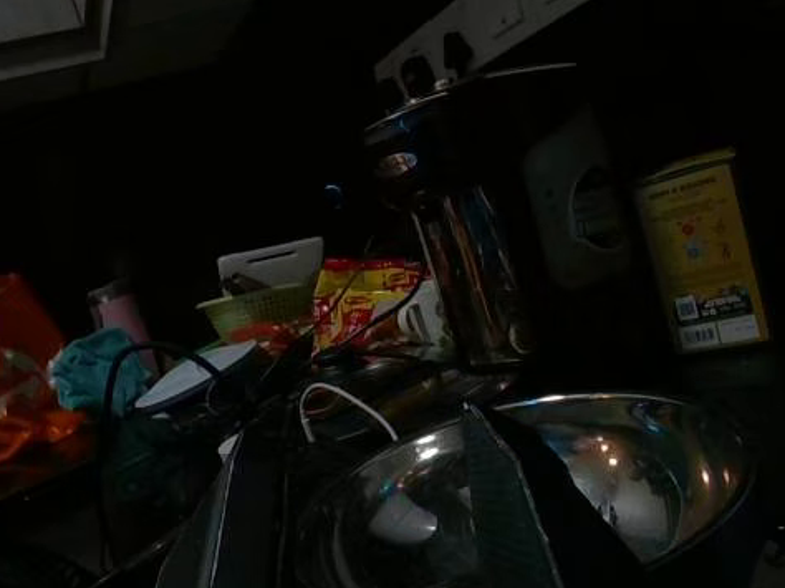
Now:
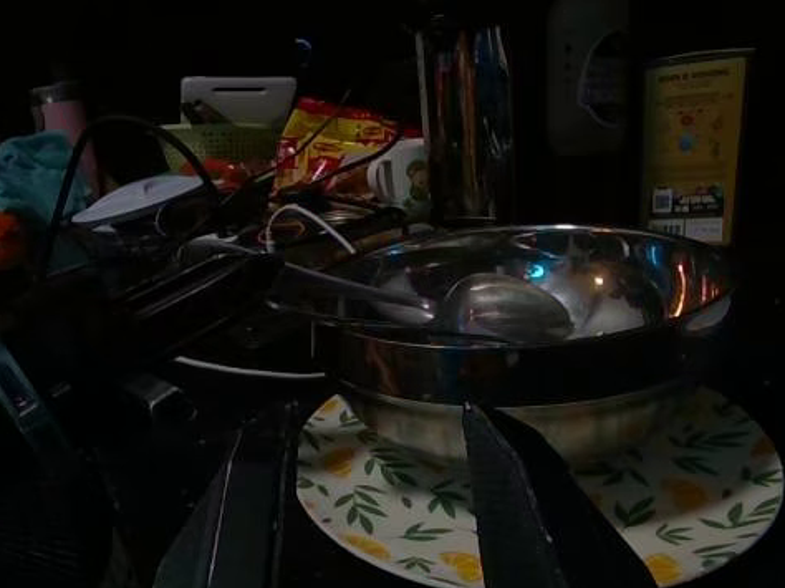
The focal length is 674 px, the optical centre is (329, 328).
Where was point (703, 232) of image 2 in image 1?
[736, 332]
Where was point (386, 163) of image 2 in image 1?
[415, 306]
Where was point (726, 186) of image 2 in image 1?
[747, 283]
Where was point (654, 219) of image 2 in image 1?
[684, 327]
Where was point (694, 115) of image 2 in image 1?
[694, 223]
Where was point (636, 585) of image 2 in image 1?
on the gripper
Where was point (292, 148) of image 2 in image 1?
[325, 306]
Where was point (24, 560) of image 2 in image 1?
out of view
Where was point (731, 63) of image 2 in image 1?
[714, 171]
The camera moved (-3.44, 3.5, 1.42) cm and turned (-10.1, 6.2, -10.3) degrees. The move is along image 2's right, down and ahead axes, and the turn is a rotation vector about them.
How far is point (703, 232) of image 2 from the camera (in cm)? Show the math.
In image 1: (736, 332)
Lens distortion: small
Corrected for the turn = (736, 332) rotated by (10.1, -6.2, 10.3) degrees = (648, 279)
Parallax in x = 648 - 703 = -55 px
Pixels from centre = 648 - 329 = 319 px
Depth = (focal length * move right - pixels from centre * move ahead) / parallax = (674 * (-3.44) - 319 * 1.42) / (-55) = (-2318.56 - 452.98) / (-55) = -2771.54 / (-55) = 50.4 cm
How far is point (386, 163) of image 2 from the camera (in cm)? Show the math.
In image 1: (415, 306)
Lens distortion: small
Corrected for the turn = (415, 306) rotated by (10.1, -6.2, 10.3) degrees = (356, 196)
Parallax in y = 196 - 163 = 33 px
Pixels from centre = 196 - 328 = -132 px
Depth = (focal length * move down - pixels from centre * move ahead) / parallax = (674 * 3.5 - (-132) * 1.42) / 33 = (2359 - (-187.44)) / 33 = 2546.44 / 33 = 77.2 cm
